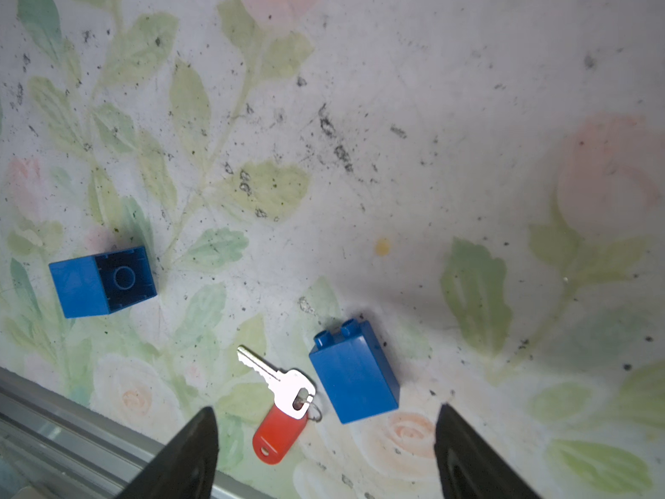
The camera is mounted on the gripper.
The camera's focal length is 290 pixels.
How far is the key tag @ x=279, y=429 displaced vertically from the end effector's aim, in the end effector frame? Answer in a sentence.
In the tool frame, the key tag @ x=279, y=429's up/down displacement from the approach line is 7.6 cm down.

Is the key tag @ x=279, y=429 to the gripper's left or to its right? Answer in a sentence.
Measured against the claw, the key tag @ x=279, y=429 lies left.

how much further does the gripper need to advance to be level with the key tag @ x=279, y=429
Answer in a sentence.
To be level with the key tag @ x=279, y=429, the gripper must still advance 4.7 cm.

